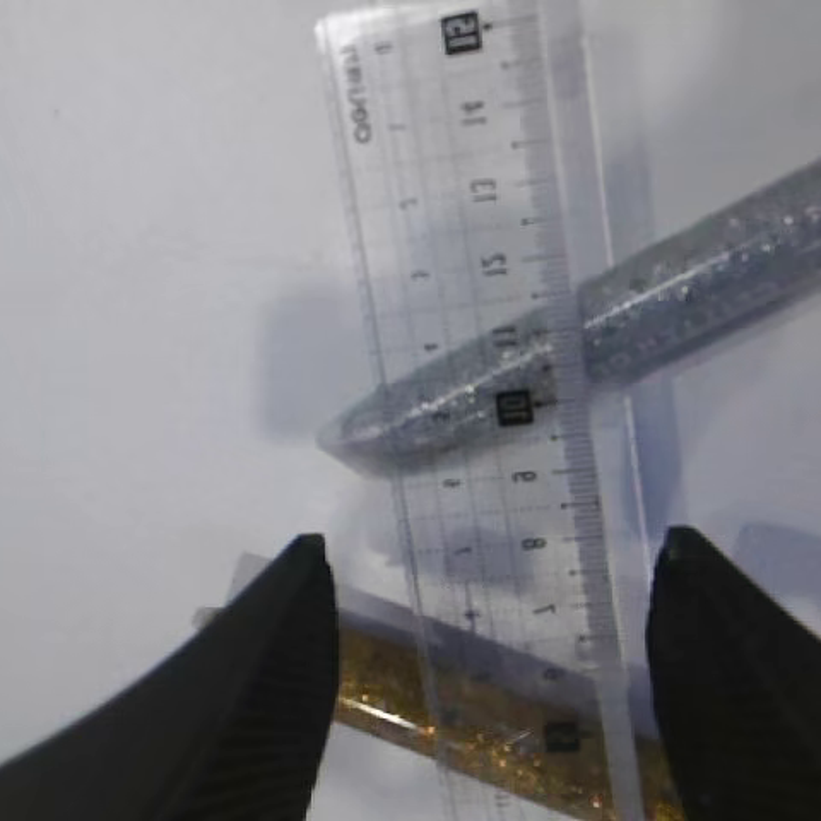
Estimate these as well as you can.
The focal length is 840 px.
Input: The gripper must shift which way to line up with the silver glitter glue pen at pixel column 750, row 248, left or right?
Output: right
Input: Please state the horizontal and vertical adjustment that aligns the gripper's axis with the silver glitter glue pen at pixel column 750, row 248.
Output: 1.4 in right; 1.7 in up
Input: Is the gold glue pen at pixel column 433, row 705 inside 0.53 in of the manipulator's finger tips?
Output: No
